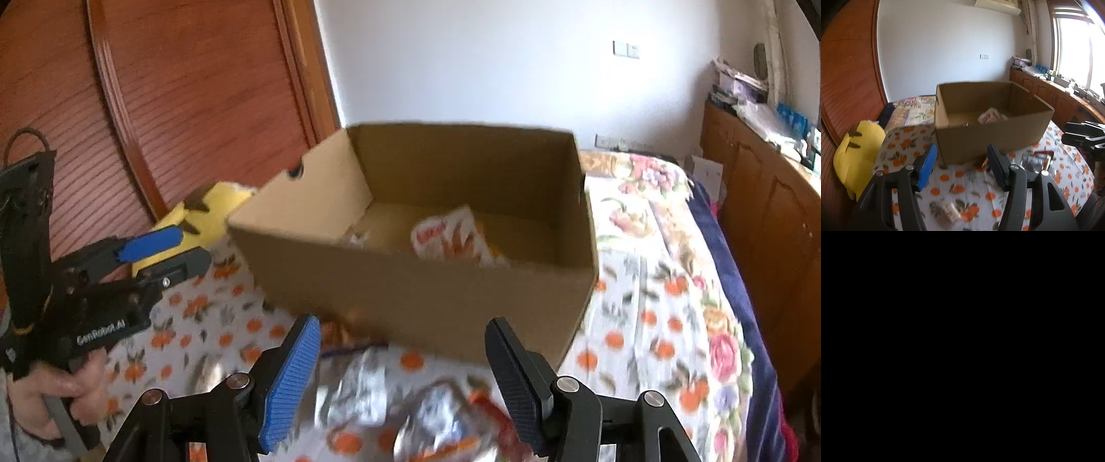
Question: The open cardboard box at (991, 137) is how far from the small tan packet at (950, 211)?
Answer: 0.17 m

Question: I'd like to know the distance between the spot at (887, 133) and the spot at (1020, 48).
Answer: 2.55 m

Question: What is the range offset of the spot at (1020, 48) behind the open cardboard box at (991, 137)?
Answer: 1.52 m

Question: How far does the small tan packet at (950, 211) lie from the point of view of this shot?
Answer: 0.15 m

